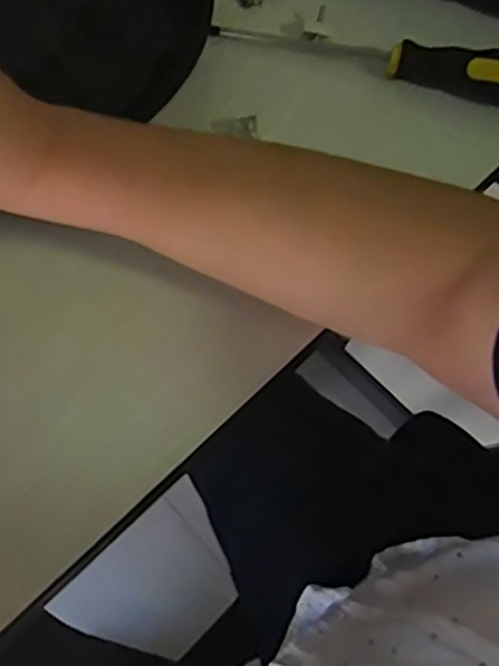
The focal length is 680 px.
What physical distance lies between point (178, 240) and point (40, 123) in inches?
2.94

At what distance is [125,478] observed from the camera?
1.126 ft

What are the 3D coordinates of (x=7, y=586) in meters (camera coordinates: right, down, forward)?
(-0.111, 0.114, 0.314)

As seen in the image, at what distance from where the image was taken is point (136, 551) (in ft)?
2.296

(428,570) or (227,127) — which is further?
(227,127)

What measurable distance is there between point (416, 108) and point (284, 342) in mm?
186

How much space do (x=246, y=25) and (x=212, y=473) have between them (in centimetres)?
36.9

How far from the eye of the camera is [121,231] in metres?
0.278

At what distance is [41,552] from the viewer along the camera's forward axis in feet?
1.066

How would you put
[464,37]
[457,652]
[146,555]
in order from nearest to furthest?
[457,652] < [464,37] < [146,555]

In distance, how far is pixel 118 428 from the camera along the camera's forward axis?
0.345 m

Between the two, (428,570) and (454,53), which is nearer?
(428,570)

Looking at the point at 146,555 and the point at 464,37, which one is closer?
the point at 464,37

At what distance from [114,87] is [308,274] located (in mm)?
184

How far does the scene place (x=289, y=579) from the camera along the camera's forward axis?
0.596m

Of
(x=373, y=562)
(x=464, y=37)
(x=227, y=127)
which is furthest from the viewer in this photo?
(x=373, y=562)

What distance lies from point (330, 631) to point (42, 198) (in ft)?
0.869

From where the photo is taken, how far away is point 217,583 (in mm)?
697

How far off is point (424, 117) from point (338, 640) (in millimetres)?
298

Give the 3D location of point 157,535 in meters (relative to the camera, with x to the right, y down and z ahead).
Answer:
(-0.095, 0.201, 0.706)

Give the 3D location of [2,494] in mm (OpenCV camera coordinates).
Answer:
(-119, 77, 328)

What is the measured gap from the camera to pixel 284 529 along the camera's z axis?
1.961 feet

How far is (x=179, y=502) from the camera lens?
2.330 feet
